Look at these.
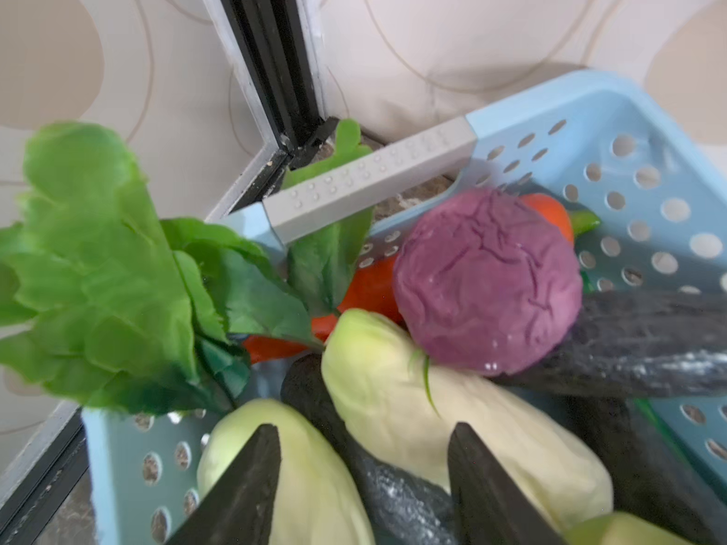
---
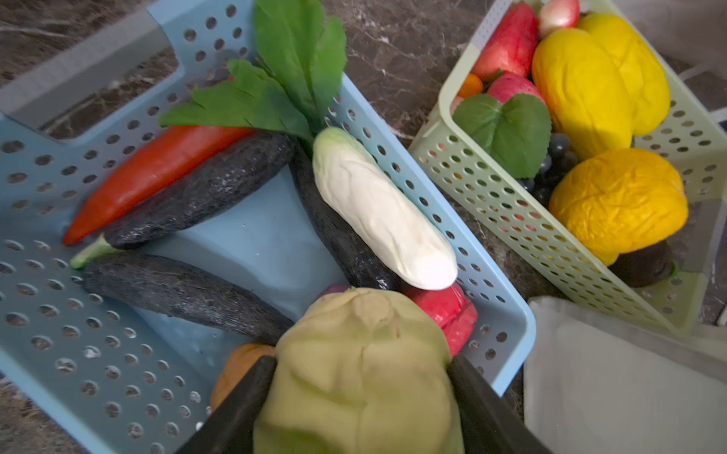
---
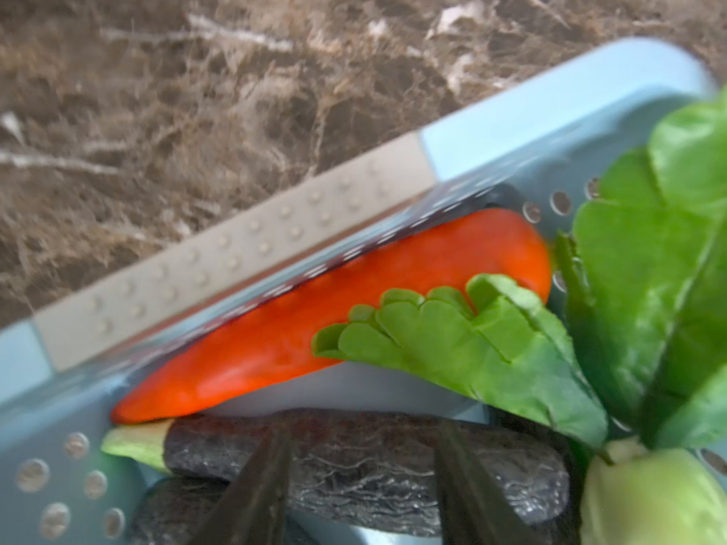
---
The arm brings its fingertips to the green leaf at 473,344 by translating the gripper 0.035 m right, 0.026 m up and 0.013 m forward.
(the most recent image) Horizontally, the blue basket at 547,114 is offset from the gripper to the right.
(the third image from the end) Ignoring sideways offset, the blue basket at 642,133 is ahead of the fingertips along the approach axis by 0.068 m.
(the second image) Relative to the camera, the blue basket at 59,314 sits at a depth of 0.139 m.
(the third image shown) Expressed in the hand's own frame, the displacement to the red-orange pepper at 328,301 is 0.010 m left, 0.027 m up and 0.034 m forward.
